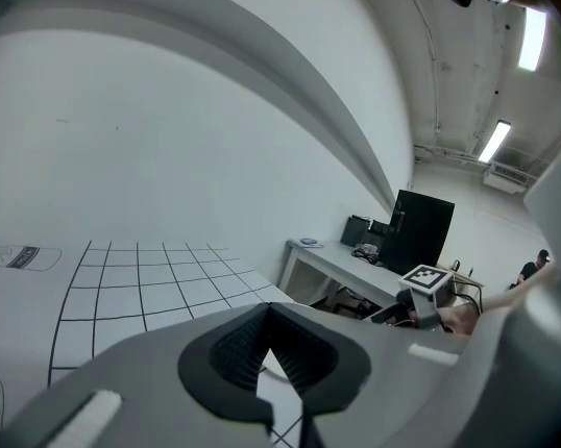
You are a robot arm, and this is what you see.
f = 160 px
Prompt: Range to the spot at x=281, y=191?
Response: Somewhere near 28.0 in.

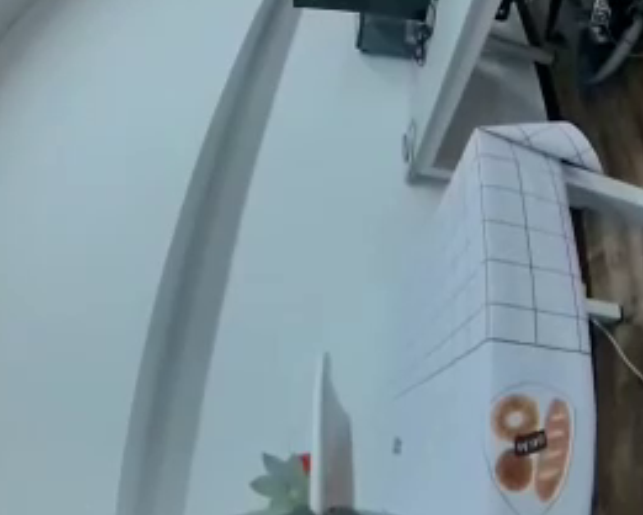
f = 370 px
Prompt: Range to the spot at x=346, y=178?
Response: Somewhere near 54.3 in.

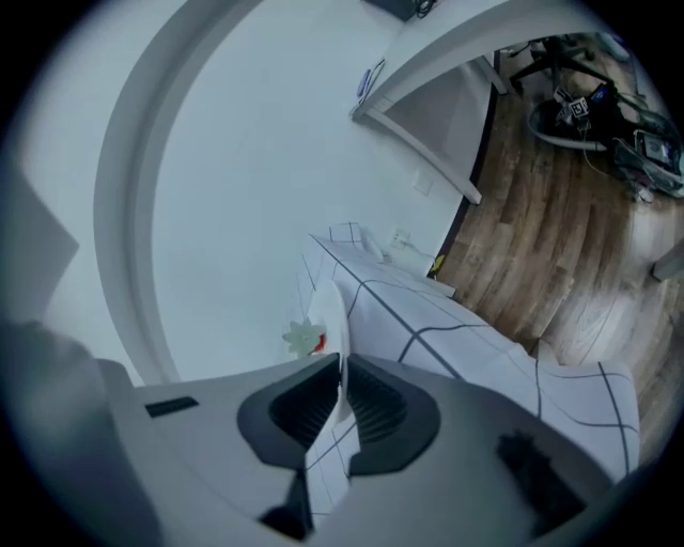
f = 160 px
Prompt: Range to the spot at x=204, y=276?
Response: Somewhere near 19.4 in.

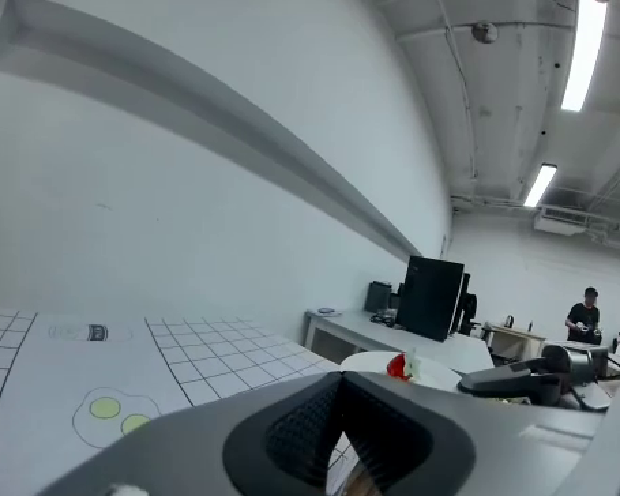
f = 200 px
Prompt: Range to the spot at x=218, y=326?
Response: Somewhere near 25.0 in.

